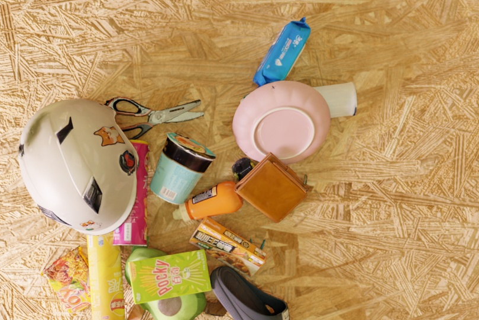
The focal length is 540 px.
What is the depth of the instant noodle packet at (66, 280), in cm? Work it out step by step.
Opposite edges: (59, 257), (89, 306)
Real size across the view ~ 12.5 cm
Size in the image = sqrt((89 - 59)**2 + (306 - 257)**2) = 57 px
Distance = focal length * real size / size in the image = 540 * 12.5 / 57 = 118.4 cm
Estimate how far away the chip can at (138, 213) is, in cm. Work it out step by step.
Opposite edges: (131, 139), (129, 245)
Real size across the view ~ 21.5 cm
Size in the image = sqrt((131 - 129)**2 + (245 - 139)**2) = 106 px
Distance = focal length * real size / size in the image = 540 * 21.5 / 106 = 109.5 cm
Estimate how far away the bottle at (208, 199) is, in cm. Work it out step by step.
Opposite edges: (174, 219), (236, 192)
Real size across the view ~ 14.0 cm
Size in the image = sqrt((236 - 174)**2 + (219 - 192)**2) = 68 px
Distance = focal length * real size / size in the image = 540 * 14.0 / 68 = 111.2 cm
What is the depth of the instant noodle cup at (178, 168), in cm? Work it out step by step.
Opposite edges: (195, 141), (158, 197)
Real size across the view ~ 13.6 cm
Size in the image = sqrt((195 - 158)**2 + (197 - 141)**2) = 67 px
Distance = focal length * real size / size in the image = 540 * 13.6 / 67 = 109.6 cm
